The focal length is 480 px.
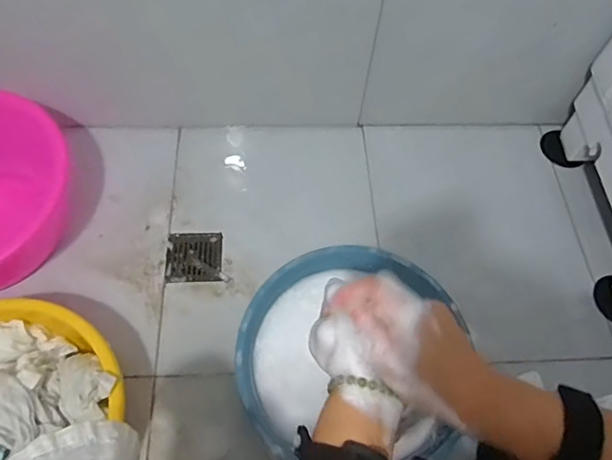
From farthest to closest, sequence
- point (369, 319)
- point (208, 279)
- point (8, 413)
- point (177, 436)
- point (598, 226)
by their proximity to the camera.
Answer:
1. point (598, 226)
2. point (208, 279)
3. point (177, 436)
4. point (8, 413)
5. point (369, 319)

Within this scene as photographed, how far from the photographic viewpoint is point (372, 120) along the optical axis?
1.04 metres

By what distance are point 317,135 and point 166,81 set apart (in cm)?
33.0

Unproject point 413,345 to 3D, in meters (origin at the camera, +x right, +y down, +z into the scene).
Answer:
(0.075, 0.080, 0.336)

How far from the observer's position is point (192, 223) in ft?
3.01

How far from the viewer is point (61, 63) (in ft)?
3.06

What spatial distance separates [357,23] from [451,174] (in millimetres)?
345

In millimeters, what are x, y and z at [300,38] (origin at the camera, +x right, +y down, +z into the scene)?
(-10, -362, 913)

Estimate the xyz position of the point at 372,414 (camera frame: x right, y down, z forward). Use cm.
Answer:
(4.9, 13.7, 35.7)

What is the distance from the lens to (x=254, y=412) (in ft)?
2.19

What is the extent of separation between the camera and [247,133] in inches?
40.47

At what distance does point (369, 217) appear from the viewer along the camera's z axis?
961 mm

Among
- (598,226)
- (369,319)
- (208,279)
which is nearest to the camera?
(369,319)

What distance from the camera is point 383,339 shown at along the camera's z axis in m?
0.35

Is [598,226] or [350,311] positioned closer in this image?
[350,311]

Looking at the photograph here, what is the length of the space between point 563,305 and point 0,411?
911 mm

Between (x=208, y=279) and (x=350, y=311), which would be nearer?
(x=350, y=311)

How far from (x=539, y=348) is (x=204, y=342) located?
581 millimetres

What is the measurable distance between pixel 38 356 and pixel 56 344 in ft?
0.09

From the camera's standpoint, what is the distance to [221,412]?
30.25 inches

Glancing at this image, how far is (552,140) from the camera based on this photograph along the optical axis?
105.3 cm

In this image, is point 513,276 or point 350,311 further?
point 513,276

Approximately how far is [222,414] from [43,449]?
429 mm
